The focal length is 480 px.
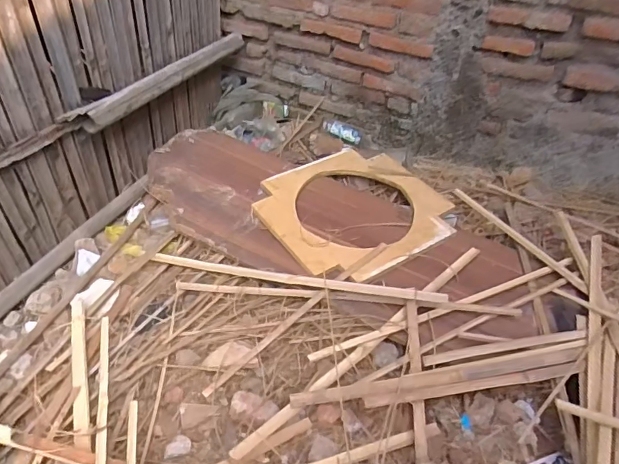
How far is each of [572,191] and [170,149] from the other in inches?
49.85

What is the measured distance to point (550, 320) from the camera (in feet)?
3.716

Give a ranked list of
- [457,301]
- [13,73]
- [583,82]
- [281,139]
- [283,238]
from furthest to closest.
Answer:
[281,139] > [583,82] > [283,238] > [457,301] > [13,73]

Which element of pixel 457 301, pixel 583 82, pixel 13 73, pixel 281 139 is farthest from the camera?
pixel 281 139

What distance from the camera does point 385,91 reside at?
5.185 feet

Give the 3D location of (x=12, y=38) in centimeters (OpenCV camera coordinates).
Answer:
(-59.4, -38.8, 93.2)

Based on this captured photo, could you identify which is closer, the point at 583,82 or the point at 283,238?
the point at 283,238

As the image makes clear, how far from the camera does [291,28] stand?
1616 millimetres

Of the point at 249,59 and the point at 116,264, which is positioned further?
the point at 249,59

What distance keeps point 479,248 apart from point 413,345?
367mm

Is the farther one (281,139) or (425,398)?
(281,139)

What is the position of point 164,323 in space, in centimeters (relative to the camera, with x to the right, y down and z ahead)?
(-32.2, 20.2, 105.5)

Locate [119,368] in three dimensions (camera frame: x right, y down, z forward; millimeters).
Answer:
(-394, 282, 978)

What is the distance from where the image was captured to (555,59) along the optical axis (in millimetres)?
1398

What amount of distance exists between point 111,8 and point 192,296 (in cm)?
72.4

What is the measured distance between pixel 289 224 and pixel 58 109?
61.9cm

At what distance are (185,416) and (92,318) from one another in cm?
30.6

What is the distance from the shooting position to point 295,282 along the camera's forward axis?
1148 mm

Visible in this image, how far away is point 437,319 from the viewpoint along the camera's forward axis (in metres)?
1.083

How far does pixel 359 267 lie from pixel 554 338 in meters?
0.439

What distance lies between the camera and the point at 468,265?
1.225 m

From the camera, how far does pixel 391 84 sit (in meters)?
1.564

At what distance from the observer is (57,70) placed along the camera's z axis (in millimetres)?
1050
